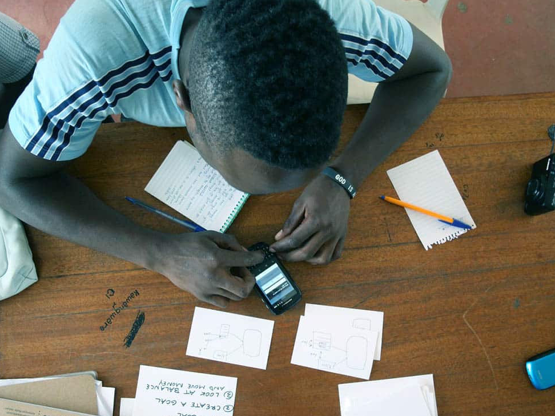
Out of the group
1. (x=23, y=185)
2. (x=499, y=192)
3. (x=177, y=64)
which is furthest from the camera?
(x=499, y=192)

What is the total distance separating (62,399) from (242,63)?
68 centimetres

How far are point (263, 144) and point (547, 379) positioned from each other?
0.74 m

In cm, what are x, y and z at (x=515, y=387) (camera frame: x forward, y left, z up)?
(85, -46, -35)

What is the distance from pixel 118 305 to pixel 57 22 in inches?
52.9

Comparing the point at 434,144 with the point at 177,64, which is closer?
the point at 177,64

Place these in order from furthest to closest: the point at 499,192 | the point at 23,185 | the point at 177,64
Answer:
the point at 499,192 → the point at 23,185 → the point at 177,64

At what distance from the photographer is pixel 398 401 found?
823 millimetres

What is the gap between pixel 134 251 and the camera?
81 cm

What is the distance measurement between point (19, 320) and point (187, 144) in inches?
18.3

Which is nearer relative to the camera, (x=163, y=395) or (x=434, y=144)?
(x=163, y=395)

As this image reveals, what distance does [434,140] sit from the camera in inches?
37.3

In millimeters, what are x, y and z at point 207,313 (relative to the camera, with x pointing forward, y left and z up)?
(835, 135, -203)

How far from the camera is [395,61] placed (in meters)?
0.82

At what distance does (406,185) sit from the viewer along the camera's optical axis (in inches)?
36.3

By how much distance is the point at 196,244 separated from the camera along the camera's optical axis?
812mm

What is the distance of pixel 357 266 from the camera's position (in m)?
0.87

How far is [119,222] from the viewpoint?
828mm

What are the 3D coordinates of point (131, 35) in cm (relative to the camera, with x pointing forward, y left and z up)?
(65, 22, 26)

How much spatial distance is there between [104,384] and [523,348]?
81cm

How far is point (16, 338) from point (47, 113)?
0.43m

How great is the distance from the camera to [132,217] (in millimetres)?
866
